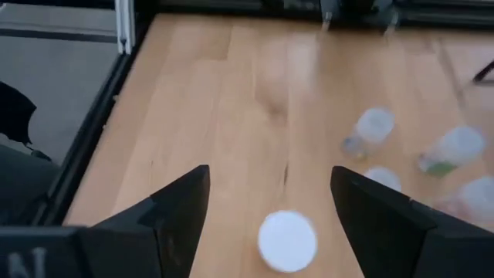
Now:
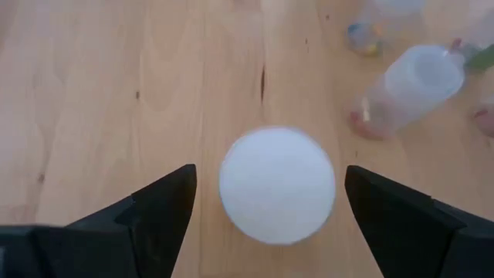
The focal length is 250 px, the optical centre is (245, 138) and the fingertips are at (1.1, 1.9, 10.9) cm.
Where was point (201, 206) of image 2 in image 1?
[244, 252]
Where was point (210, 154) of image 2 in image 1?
[250, 222]
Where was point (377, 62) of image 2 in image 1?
[364, 166]
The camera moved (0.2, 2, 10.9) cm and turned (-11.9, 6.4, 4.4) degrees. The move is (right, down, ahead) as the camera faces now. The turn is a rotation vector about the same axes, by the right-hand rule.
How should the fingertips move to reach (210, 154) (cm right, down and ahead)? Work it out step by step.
In image 1: (250, 222)
Lens distortion: small, but the point shifts too little to triangulate reliably
Depth ≈ 16.2 cm
Right of the camera = (x - centre x) · depth / focal length = (210 - 245) · 16.2 / 250 = -2.3 cm
Down from the camera = (y - centre y) · depth / focal length = (154 - 138) · 16.2 / 250 = 1.0 cm
From the fingertips = (right, down, depth) - fingertips = (-2.3, 1.0, 16.2) - (1.1, 1.9, 10.9) = (-3.4, -0.9, 5.3) cm
Between the fingers? no
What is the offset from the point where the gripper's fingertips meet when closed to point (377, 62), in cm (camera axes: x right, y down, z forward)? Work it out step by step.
In image 1: (364, 166)
Lens distortion: small
Without the rotation = (364, 166) rotated by (11.9, -6.4, -4.4) degrees = (331, 106)
Shift in x = 331 - 377 = -46 px
Pixels from centre = 331 - 245 = 86 px
Depth = (focal length · move right - pixels from centre · move ahead) / shift = (250 · 0.2 - 86 · 10.9) / (-46) = (50 - 937.4) / (-46) = -887.4 / (-46) = 19.3 cm
Right of the camera = (x - centre x) · depth / focal length = (377 - 245) · 19.3 / 250 = 10.2 cm
Down from the camera = (y - centre y) · depth / focal length = (62 - 138) · 19.3 / 250 = -5.9 cm
From the fingertips = (right, down, depth) - fingertips = (10.2, -5.9, 19.3) - (1.1, 1.9, 10.9) = (9.1, -7.8, 8.4) cm
Between the fingers? no
